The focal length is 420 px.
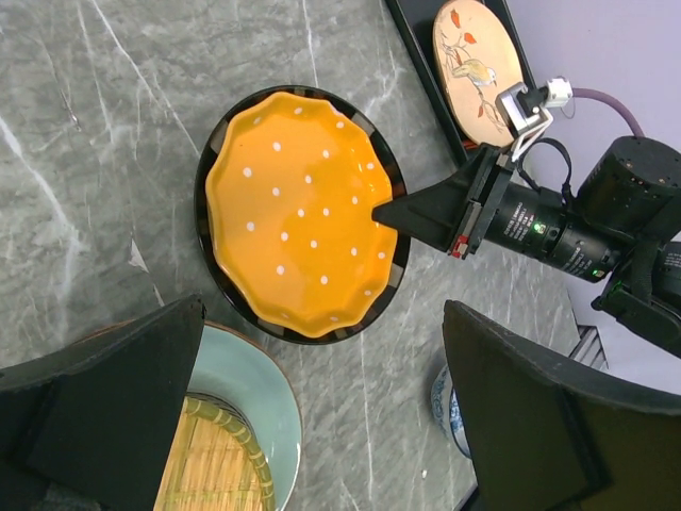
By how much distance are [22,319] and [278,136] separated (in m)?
0.218

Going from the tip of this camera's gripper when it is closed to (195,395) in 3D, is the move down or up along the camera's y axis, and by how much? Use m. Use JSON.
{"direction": "down", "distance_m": 0.066}

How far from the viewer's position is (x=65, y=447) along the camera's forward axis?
7.5 centimetres

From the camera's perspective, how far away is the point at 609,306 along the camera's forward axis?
0.329 meters

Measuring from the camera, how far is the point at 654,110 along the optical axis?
572 millimetres

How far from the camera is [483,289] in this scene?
0.566 meters

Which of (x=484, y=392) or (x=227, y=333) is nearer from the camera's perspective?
(x=484, y=392)

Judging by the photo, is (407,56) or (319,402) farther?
(407,56)

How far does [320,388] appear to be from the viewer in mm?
397

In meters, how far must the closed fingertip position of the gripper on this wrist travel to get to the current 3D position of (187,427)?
0.158

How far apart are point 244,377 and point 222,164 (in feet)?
0.493

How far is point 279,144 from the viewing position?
337 millimetres

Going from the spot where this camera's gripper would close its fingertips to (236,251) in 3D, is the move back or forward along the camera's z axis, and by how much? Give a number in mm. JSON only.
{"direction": "forward", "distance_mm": 154}

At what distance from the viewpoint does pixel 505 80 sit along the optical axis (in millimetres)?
604

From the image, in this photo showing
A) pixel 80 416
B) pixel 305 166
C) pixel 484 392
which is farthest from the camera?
pixel 305 166

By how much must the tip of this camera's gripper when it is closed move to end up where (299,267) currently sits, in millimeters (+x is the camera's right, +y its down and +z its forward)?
(-27, -10, 197)

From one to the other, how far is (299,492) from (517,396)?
349 mm

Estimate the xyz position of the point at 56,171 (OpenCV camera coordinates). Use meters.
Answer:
(-0.191, -0.058, 0.280)

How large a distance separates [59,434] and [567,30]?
0.751 meters

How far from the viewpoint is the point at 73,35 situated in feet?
0.955

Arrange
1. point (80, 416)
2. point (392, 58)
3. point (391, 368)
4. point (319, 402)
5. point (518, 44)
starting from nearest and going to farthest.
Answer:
point (80, 416), point (319, 402), point (391, 368), point (392, 58), point (518, 44)

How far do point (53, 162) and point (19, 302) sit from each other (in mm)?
95

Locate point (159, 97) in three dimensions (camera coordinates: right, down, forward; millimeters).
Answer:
(-141, -126, 324)

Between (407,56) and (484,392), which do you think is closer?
(484,392)

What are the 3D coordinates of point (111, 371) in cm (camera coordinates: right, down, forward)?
(-4.9, 2.4, 8.9)

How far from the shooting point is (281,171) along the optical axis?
338 millimetres

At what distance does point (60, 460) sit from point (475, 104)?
0.599m
